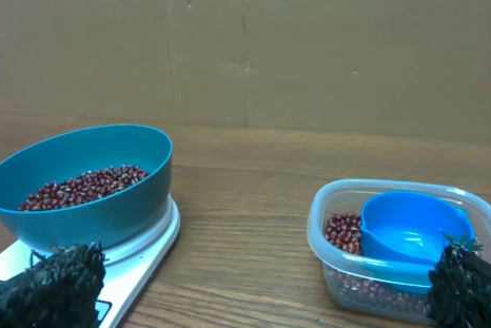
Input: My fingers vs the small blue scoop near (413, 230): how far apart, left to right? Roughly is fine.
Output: Right by 13 cm.
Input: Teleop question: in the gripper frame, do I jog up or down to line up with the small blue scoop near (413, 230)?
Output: Down.
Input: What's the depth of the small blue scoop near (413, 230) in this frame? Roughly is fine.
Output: 31 cm.
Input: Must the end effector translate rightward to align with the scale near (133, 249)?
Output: No.
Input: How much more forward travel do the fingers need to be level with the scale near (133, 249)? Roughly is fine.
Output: 17 cm.
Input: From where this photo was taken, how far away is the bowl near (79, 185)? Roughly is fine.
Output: 37 cm.
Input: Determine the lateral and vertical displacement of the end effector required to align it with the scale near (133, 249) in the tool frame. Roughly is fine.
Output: Left by 13 cm and down by 16 cm.
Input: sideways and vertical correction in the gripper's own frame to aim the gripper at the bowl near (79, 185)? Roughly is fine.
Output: Left by 21 cm and down by 13 cm.
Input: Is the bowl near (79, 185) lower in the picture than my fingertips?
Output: No.
